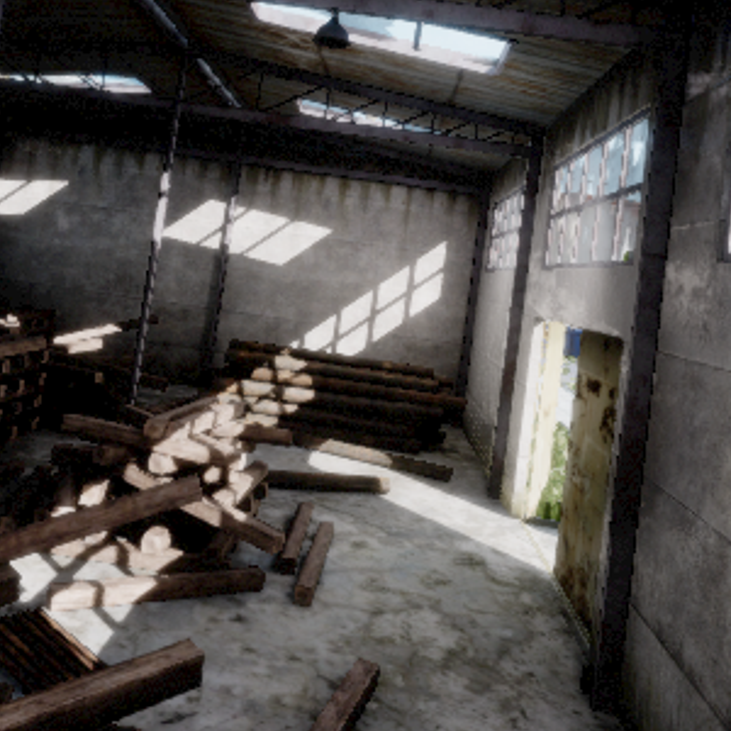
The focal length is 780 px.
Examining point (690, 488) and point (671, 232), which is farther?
point (671, 232)

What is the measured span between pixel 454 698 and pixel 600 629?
1.72m

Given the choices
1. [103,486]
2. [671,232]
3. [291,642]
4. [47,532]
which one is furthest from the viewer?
[103,486]

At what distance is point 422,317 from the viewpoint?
2461 cm

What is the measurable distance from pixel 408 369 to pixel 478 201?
6529 millimetres

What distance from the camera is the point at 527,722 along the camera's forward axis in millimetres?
8777

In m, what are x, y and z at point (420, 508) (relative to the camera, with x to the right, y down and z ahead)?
(1.02, 2.54, 15.67)

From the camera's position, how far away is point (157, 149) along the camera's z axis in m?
24.0

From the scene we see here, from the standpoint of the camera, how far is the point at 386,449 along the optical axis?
20.2 m

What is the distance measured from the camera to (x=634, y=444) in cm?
886

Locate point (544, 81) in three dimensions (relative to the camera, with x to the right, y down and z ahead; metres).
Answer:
(3.11, -4.95, 12.90)

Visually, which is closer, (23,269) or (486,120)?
(486,120)

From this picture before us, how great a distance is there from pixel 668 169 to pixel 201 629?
24.3 feet

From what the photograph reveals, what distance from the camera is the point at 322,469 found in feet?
57.2

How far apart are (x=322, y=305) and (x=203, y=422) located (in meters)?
13.3

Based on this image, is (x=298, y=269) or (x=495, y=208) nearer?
(x=495, y=208)

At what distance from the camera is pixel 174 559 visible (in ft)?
35.8

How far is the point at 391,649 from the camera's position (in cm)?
985

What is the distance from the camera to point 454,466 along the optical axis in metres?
19.5

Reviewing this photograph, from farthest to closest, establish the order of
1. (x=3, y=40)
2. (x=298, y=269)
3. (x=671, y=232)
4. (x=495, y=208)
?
(x=298, y=269), (x=495, y=208), (x=3, y=40), (x=671, y=232)

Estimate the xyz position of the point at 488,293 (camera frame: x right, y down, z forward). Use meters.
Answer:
(3.45, -2.17, 22.06)

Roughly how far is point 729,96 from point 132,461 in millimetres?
8733

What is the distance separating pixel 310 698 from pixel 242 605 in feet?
6.81
